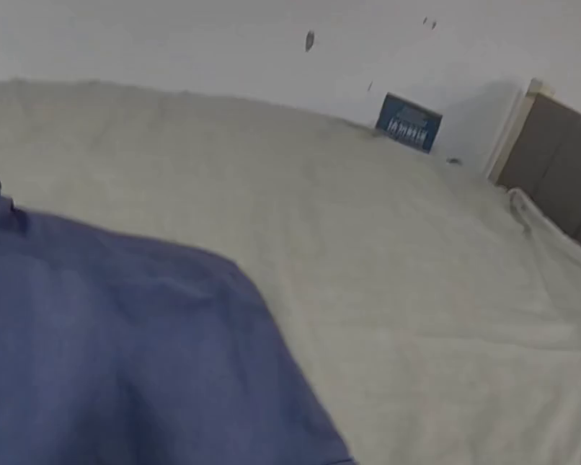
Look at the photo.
What's the depth to the surface at (x=371, y=143)? Give it in cm. Reply in plain English. Looking through the camera, the surface at (x=371, y=143) is about 84.5 centimeters away.
Report the depth value at the surface at (x=86, y=461). Give it in cm. Reply in plain English. Measured from the camera, the surface at (x=86, y=461) is 12.7 centimeters away.
Estimate how far the surface at (x=86, y=461) lies from the surface at (x=463, y=37) in the physical scene. Give it in cm. Reply in plain English. The 3D distance between the surface at (x=463, y=37) and the surface at (x=86, y=461) comes to 117.6 centimeters.
quick check: the surface at (x=463, y=37) or the surface at (x=262, y=109) closer to cam? Reply in plain English. Looking at the surface at (x=463, y=37) and the surface at (x=262, y=109), the camera sits closer to the surface at (x=262, y=109).
Who's closer to the camera, the surface at (x=374, y=257) or the surface at (x=362, y=67)? Reply in plain English. Of the surface at (x=362, y=67) and the surface at (x=374, y=257), the one nearer the lens is the surface at (x=374, y=257).
Looking at this photo, what's the depth of the surface at (x=10, y=32)? Give it in cm. Reply in plain English. The surface at (x=10, y=32) appears at a camera distance of 72.1 centimeters.
If I drew a straight line from the surface at (x=362, y=67) to the surface at (x=262, y=109), how long would it be? Give it in cm. Reply in plain English. A string stretched from the surface at (x=362, y=67) to the surface at (x=262, y=109) would measure 31.5 centimeters.
